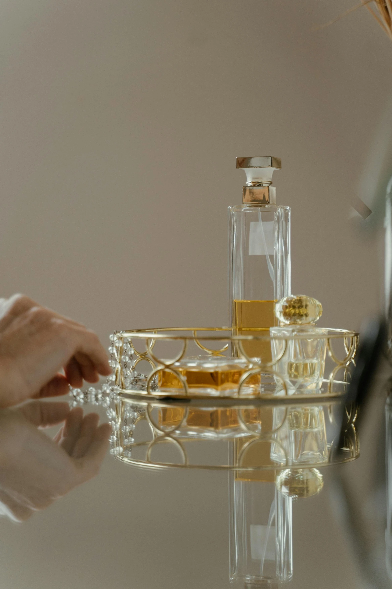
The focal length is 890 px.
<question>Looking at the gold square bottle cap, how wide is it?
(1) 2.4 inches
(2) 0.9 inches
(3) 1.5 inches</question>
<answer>(3) 1.5 inches</answer>
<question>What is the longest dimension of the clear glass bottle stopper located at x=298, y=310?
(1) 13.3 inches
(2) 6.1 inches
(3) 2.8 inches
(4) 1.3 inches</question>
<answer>(4) 1.3 inches</answer>
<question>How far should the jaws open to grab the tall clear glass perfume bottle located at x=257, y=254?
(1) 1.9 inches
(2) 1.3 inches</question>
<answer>(1) 1.9 inches</answer>
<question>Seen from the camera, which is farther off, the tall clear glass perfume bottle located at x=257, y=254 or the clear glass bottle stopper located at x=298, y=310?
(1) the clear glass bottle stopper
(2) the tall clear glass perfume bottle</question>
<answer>(2) the tall clear glass perfume bottle</answer>
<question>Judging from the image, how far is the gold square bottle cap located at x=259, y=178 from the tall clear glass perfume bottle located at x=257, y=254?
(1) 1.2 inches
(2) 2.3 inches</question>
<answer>(2) 2.3 inches</answer>
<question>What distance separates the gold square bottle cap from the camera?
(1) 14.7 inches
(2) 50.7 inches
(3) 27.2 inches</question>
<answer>(3) 27.2 inches</answer>
